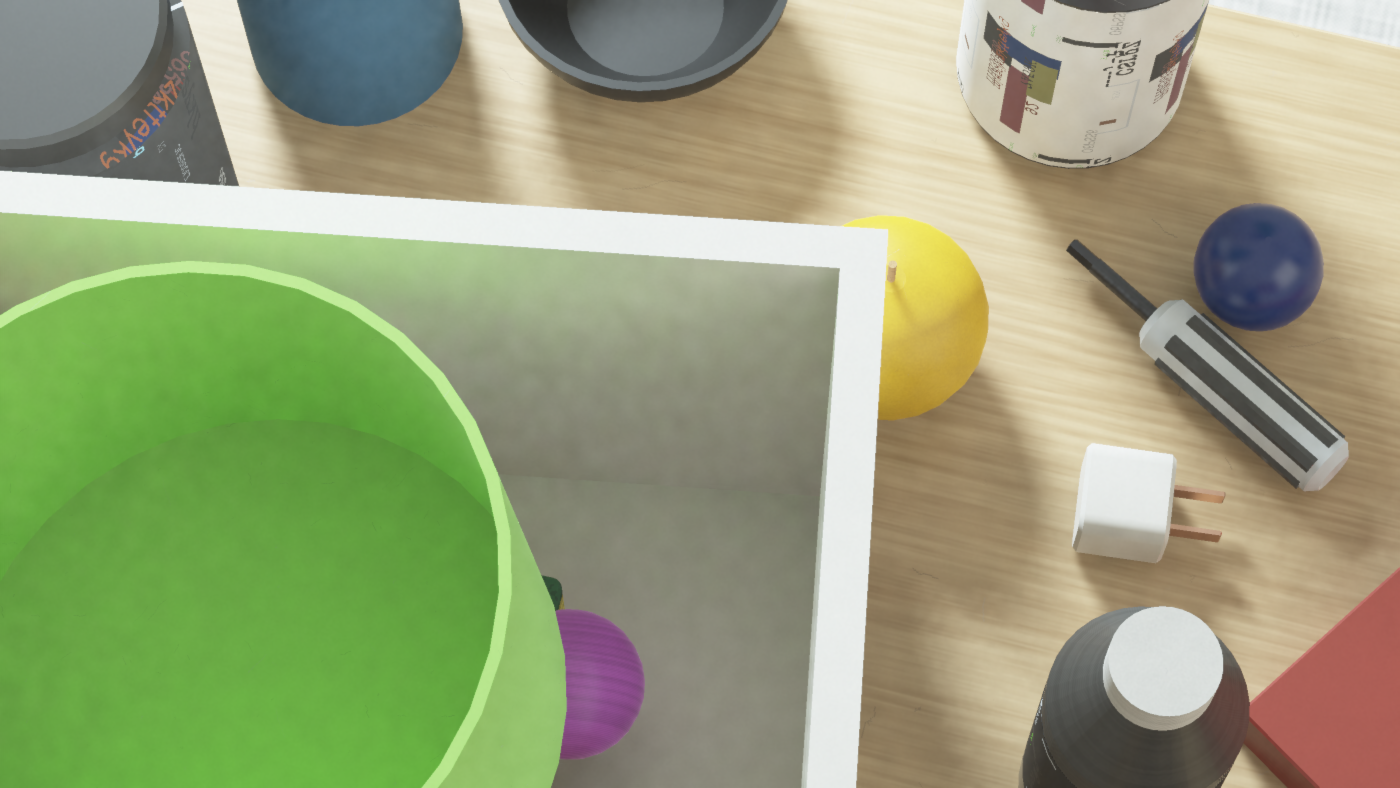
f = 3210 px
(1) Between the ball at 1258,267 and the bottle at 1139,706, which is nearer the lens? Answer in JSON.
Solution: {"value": "bottle"}
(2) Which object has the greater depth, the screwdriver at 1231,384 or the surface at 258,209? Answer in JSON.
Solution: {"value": "screwdriver at 1231,384"}
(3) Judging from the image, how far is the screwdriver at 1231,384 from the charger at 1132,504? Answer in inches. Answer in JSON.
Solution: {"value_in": 2.1}
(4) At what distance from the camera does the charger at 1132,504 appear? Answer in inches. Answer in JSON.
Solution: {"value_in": 37.8}
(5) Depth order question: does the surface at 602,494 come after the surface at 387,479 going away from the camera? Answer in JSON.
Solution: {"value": true}
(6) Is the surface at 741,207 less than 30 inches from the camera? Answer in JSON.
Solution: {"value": false}
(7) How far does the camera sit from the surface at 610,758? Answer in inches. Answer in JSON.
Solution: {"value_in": 37.5}
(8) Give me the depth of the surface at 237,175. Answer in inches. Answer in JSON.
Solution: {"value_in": 40.6}
